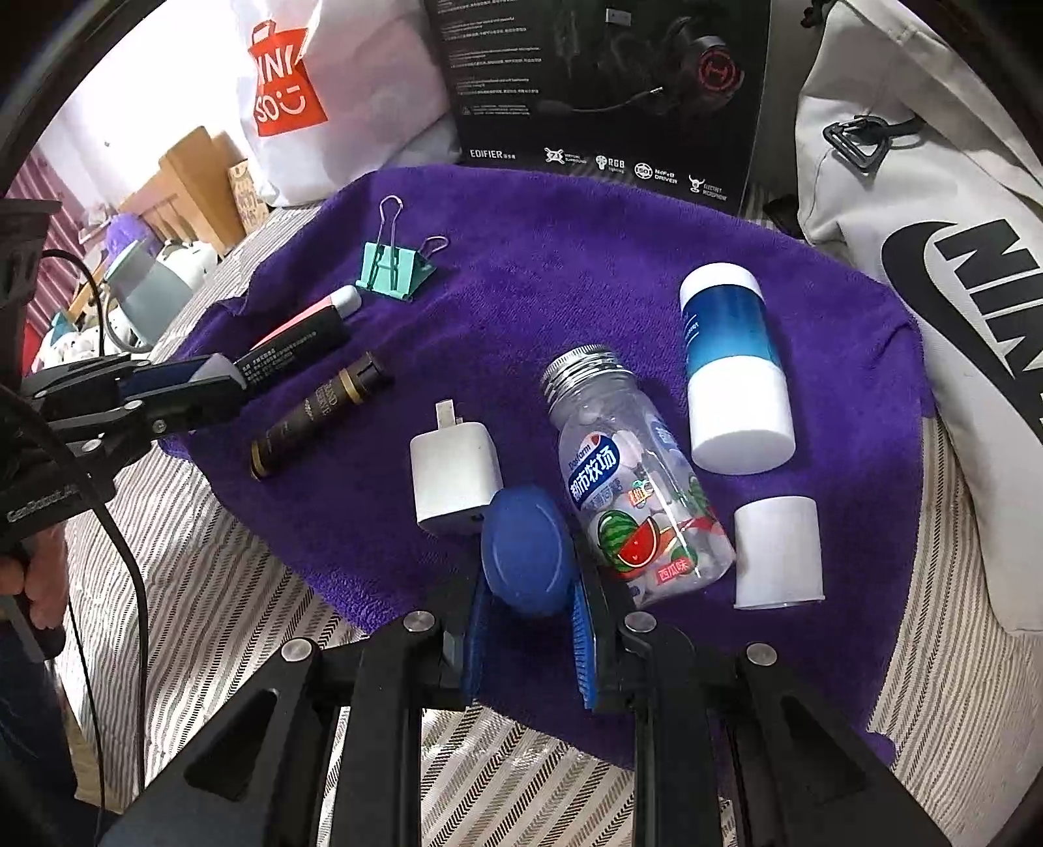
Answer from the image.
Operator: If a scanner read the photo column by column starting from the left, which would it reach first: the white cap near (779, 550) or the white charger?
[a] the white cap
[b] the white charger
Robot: b
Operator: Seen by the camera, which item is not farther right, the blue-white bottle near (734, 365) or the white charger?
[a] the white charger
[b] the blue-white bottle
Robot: a
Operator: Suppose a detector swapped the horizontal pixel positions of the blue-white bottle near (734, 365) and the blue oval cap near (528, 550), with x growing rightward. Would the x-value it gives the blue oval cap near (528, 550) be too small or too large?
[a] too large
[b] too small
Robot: a
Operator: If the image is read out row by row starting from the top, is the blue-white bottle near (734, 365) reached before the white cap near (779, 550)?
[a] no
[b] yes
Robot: b
